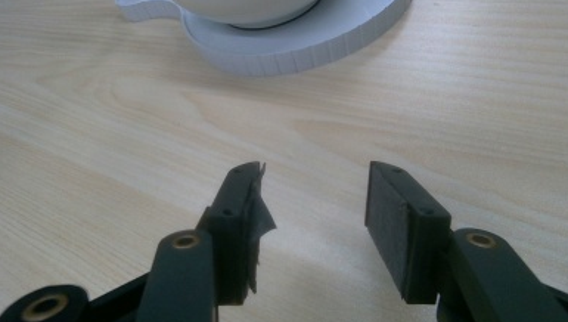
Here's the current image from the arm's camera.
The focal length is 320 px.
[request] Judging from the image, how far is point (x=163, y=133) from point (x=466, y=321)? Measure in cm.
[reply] 17.8
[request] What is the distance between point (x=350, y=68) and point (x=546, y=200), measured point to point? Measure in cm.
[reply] 11.1
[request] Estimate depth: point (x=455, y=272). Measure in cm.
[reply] 6.5
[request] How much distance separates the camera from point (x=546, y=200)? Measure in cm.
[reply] 11.8
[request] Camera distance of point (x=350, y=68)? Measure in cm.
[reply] 18.3
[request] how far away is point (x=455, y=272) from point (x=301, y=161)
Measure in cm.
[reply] 9.8
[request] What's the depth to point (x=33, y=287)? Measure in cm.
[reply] 15.8
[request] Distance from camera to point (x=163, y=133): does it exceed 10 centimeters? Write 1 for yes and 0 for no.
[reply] 1
